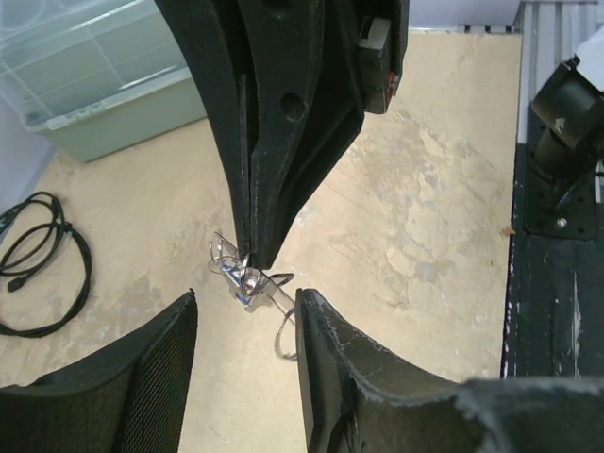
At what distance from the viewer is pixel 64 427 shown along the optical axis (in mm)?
45

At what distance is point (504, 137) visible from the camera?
55.2 centimetres

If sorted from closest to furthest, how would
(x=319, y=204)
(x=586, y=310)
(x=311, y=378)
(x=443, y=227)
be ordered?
(x=311, y=378) → (x=586, y=310) → (x=443, y=227) → (x=319, y=204)

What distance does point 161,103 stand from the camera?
0.58 m

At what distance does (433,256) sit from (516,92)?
0.28m

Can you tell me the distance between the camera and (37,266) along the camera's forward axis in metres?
0.55

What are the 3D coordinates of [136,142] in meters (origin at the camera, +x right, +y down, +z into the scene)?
(-0.267, -0.136, 0.634)

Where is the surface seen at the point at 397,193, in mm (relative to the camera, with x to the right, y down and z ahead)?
(123, -42, 537)

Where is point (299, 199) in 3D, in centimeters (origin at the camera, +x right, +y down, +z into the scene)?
(-0.1, -1.2, 17.5)

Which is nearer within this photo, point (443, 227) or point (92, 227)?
point (443, 227)

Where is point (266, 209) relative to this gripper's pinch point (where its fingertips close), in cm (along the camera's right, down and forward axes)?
(0.5, -3.2, 0.5)

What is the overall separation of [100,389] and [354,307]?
43.3cm

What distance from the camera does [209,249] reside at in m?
0.54

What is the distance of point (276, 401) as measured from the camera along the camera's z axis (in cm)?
44.1

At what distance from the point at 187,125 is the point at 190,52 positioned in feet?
1.82

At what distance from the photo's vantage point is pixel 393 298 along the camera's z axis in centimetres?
47.6

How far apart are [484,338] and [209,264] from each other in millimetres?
334

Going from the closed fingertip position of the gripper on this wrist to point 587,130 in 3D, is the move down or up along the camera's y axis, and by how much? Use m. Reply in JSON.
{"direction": "up", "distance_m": 0.115}

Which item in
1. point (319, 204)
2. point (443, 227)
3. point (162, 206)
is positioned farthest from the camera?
point (162, 206)

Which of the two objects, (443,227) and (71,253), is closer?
(443,227)

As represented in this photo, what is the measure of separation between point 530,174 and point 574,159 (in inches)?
2.40

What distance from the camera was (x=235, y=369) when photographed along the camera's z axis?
0.46 meters

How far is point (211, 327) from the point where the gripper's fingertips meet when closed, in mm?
367

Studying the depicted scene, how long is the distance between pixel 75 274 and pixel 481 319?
52.5cm

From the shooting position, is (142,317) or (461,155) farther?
(461,155)

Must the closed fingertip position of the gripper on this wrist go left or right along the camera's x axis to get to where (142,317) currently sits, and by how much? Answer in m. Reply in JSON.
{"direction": "left", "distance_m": 0.188}

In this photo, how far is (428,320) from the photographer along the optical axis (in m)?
0.46
